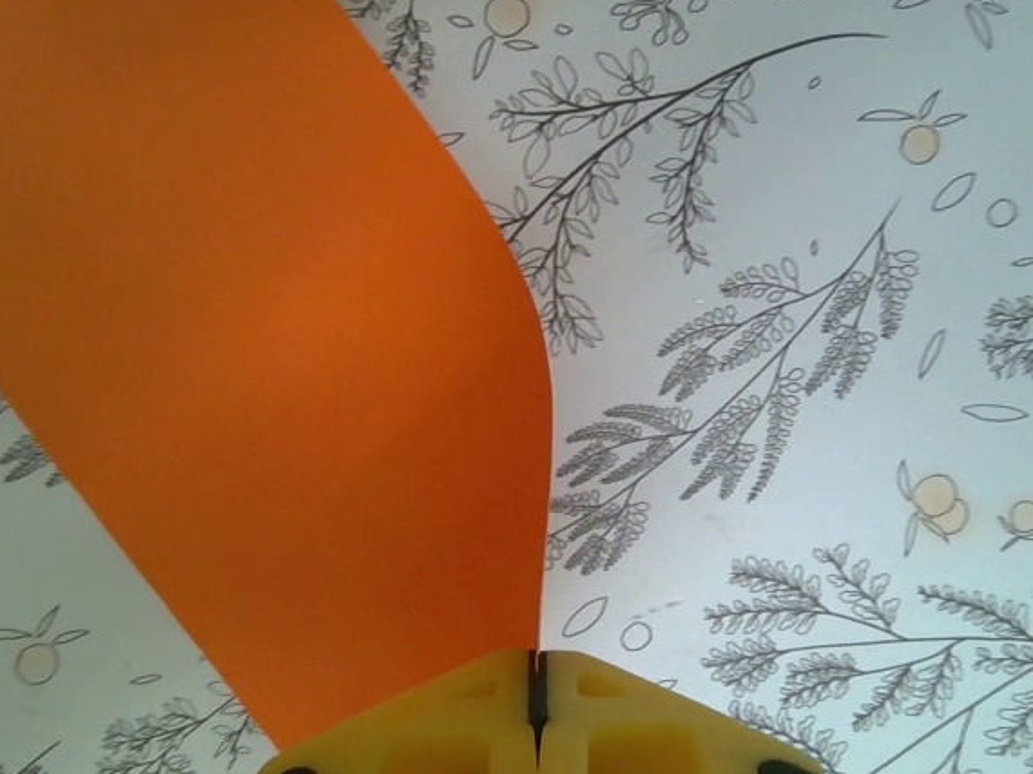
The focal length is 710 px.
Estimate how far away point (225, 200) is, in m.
0.136
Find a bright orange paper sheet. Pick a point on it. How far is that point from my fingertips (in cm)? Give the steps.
Where the fingertips would meet: pixel (538, 685), depth: about 9.4 cm
Bright orange paper sheet: pixel (231, 280), depth: about 13.6 cm
Forward = object depth - fingertip depth = 13.6 - 9.4 = 4.2 cm
Right of the fingertips: about -5.9 cm
Down from the fingertips: about -6.3 cm
Distance = sqrt(forward^2 + right^2 + down^2) = sqrt(4.2^2 + (-5.9)^2 + (-6.3)^2) = 9.6 cm
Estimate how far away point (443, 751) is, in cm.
7.2
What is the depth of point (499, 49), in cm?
14.2
